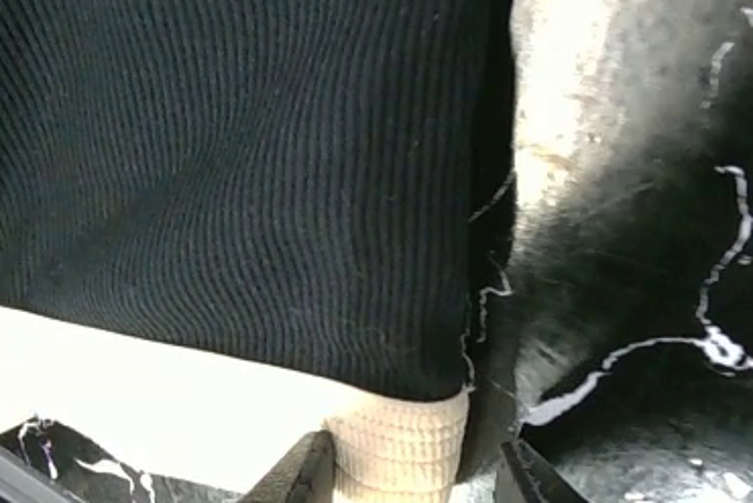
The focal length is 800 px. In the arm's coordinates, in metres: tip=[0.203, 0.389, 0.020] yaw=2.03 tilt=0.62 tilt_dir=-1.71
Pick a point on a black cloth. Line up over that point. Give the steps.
Black cloth: pixel (157, 98)
Where the gripper would land: (415, 456)
Error right in the image ≈ -0.053 m
Error up in the image ≈ 0.061 m
Image right, in the arm's axes = (cos(yaw), sin(yaw)) = (cos(2.03), sin(2.03)) = (-0.443, 0.896)
Image up, in the arm's axes = (-sin(yaw), cos(yaw)) = (-0.896, -0.443)
Move = error right * image right + error up * image up = -0.053 * (-0.443, 0.896) + 0.061 * (-0.896, -0.443) = (-0.031, -0.075) m
New position = tip + move = (0.203, 0.389) + (-0.031, -0.075) = (0.172, 0.314) m
Length of the move = sqrt((-0.031)^2 + (-0.075)^2) = 0.081 m
Lined up before the move (within 0.02 m)? 0.081 >= 0.02, so no
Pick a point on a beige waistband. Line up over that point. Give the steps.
Beige waistband: pixel (184, 414)
Where the gripper would land: (415, 456)
Error right in the image ≈ -0.055 m
Error up in the image ≈ -0.005 m (measured in the arm's xy plane; from this camera angle, the point appears above the landing spot)
Image right, in the arm's axes = (cos(yaw), sin(yaw)) = (cos(2.03), sin(2.03)) = (-0.443, 0.896)
Image up, in the arm's axes = (-sin(yaw), cos(yaw)) = (-0.896, -0.443)
Move = error right * image right + error up * image up = -0.055 * (-0.443, 0.896) + (-0.005) * (-0.896, -0.443) = (0.029, -0.047) m
New position = tip + move = (0.203, 0.389) + (0.029, -0.047) = (0.232, 0.342) m
Length of the move = sqrt(0.029^2 + (-0.047)^2) = 0.055 m
Lined up before the move (within 0.02 m)? 0.055 >= 0.02, so no
